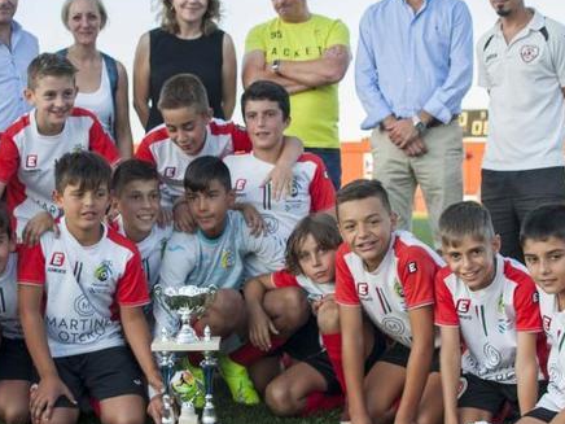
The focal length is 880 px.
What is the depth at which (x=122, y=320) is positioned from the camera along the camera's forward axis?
3.91m

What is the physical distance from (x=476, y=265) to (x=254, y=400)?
142 centimetres

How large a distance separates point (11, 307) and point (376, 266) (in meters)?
1.64

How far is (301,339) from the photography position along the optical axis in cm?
438

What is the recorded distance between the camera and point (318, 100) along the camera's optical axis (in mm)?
5252

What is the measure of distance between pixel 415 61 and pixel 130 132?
5.59ft

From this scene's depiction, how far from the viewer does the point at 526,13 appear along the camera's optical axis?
16.1ft

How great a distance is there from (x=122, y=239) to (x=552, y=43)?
99.7 inches

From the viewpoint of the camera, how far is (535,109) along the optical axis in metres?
4.84

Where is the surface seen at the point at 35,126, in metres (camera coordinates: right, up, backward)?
(-1.20, 0.42, -4.29)

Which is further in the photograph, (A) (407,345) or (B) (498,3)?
(B) (498,3)

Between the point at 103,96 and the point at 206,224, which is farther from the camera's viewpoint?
the point at 103,96

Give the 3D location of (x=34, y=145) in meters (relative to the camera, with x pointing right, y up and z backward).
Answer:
(-1.20, 0.32, -4.28)

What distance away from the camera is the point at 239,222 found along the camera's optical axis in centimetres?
437

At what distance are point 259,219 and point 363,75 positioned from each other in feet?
4.85

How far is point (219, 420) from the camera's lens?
12.4 feet

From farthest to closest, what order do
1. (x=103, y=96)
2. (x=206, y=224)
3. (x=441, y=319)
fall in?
(x=103, y=96)
(x=206, y=224)
(x=441, y=319)

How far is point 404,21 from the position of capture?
5221 mm

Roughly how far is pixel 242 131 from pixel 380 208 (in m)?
1.36

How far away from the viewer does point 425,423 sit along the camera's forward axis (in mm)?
3667

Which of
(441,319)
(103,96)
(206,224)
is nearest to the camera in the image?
(441,319)

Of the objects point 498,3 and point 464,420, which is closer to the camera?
point 464,420

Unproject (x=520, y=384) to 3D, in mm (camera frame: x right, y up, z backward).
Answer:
(903, -655, -3360)
